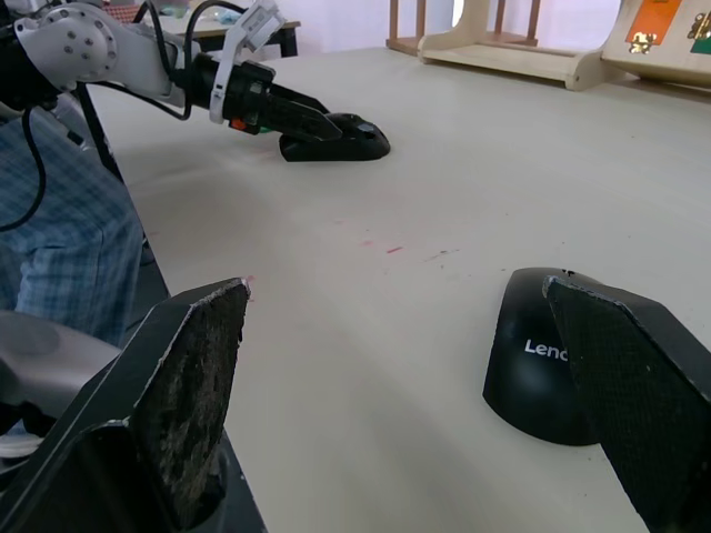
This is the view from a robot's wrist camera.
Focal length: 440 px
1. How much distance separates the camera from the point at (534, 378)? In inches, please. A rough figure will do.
7 inches
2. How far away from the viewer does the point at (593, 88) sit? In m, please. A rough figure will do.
0.65 metres
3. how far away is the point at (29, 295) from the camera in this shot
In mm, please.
773 millimetres
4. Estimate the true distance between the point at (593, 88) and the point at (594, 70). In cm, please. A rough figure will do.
3 centimetres
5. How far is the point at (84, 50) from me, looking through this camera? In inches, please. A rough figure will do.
14 inches
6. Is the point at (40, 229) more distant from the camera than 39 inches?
no
